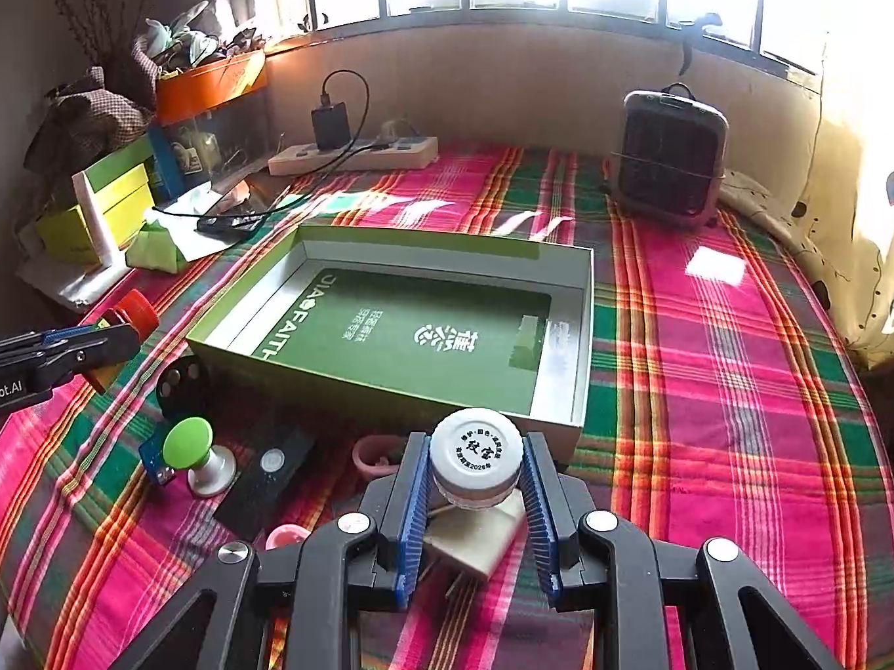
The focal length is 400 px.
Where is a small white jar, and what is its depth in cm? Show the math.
Location: (475, 459)
Opposite edges: (476, 408), (476, 509)
Size in the image = 509 - 408 = 101 px
True size ≈ 3.0 cm
Depth = focal length · true size / size in the image = 400 · 3.0 / 101 = 11.9 cm
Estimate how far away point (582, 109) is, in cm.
48.9
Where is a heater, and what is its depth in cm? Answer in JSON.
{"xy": [668, 157], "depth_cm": 33.0}
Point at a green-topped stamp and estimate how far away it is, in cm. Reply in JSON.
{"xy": [189, 446], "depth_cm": 16.6}
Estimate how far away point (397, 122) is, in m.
0.520
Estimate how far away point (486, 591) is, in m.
0.148
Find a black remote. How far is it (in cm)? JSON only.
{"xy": [265, 482], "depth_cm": 16.3}
